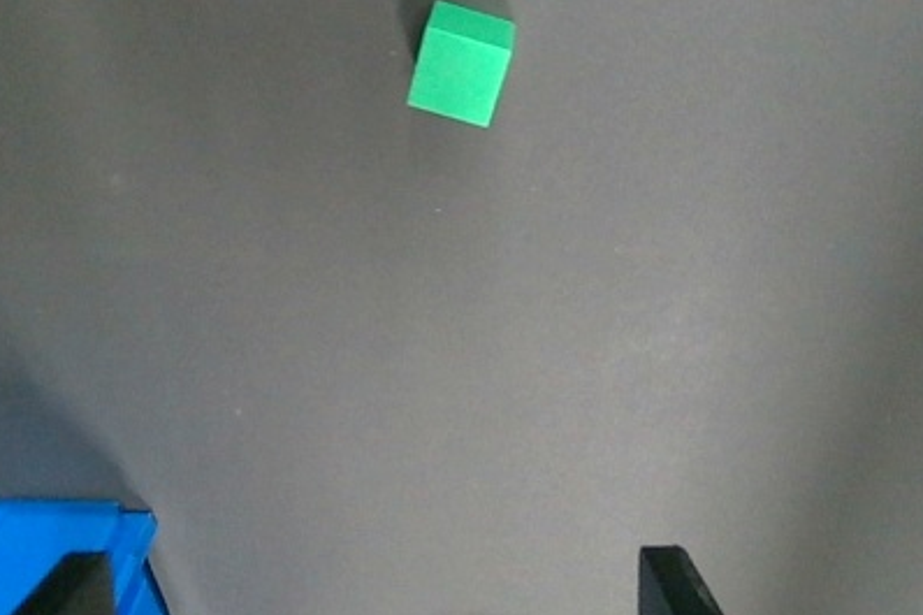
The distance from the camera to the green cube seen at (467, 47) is 35.6 centimeters.
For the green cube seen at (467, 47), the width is 3.4 centimeters.
